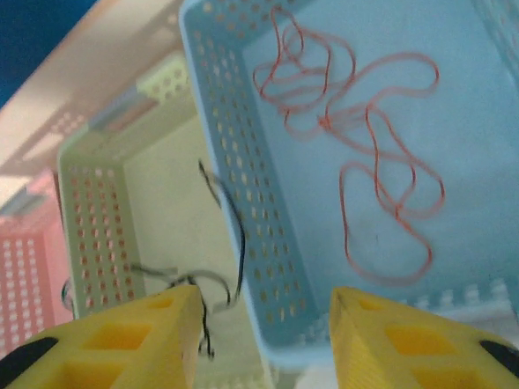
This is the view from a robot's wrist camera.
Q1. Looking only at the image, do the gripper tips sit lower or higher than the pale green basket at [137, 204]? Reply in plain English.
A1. The gripper tips are lower in the image.

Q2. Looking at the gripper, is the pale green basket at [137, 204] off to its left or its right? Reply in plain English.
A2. Left, as far as I can tell.

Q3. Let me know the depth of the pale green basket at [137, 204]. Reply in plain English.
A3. Approximately 42.6 centimetres.

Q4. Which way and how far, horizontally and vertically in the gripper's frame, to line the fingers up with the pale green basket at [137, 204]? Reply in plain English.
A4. You'd move 15.6 centimetres to the left and 14.8 centimetres down.

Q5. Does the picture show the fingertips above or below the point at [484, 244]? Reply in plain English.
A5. The fingertips appear below the point at [484, 244] in the picture.

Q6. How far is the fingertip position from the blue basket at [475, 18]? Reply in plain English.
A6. 25.6 centimetres, roughly.

